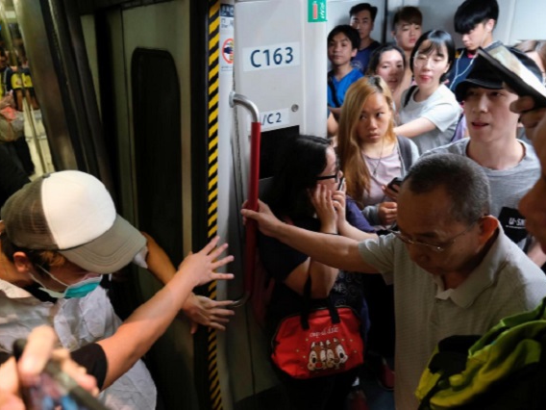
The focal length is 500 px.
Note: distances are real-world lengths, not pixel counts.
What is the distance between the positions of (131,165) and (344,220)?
1180 millimetres

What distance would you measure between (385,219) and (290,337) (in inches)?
33.0

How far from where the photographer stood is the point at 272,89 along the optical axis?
2.29 metres

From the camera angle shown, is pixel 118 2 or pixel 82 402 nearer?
pixel 82 402

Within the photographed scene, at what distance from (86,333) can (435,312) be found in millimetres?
1292

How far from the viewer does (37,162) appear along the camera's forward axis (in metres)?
2.67

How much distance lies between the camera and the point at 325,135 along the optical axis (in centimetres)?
260

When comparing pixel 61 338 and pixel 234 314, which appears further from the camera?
pixel 234 314

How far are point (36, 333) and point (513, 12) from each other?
5296 mm

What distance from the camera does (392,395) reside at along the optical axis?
323 cm

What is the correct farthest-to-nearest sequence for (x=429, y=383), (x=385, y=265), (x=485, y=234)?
(x=385, y=265)
(x=485, y=234)
(x=429, y=383)

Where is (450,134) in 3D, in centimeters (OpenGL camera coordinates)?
(126, 50, -354)

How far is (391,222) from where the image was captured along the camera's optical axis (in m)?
2.67

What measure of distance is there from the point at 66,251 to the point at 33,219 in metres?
0.14

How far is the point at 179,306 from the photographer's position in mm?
1824

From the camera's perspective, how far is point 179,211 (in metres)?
2.31

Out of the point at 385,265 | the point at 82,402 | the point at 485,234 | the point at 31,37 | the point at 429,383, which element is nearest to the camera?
the point at 82,402

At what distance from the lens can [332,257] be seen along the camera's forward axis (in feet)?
6.72

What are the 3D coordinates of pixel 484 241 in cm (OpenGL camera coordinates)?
(67, -11, -158)

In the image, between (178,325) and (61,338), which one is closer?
(61,338)

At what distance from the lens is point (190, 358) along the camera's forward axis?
2448 mm

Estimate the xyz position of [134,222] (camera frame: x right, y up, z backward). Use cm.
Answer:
(-78, -10, -279)

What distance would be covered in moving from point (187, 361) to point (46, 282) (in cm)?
107
